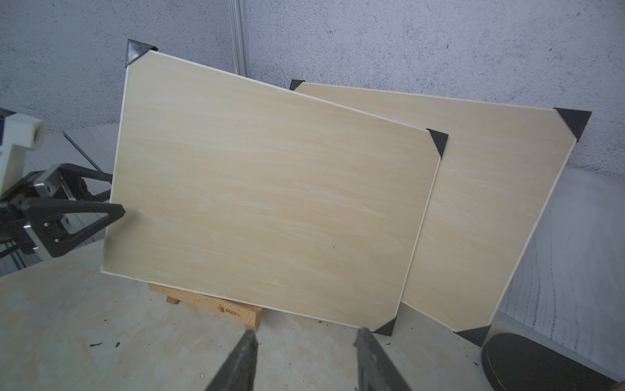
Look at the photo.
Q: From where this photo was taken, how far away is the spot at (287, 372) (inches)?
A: 11.8
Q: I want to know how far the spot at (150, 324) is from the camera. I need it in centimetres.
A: 34.5
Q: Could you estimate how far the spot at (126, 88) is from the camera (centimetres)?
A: 28.0
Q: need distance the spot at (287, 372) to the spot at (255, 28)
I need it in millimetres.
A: 761
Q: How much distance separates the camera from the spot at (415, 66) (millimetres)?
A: 399
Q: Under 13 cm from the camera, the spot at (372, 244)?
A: no
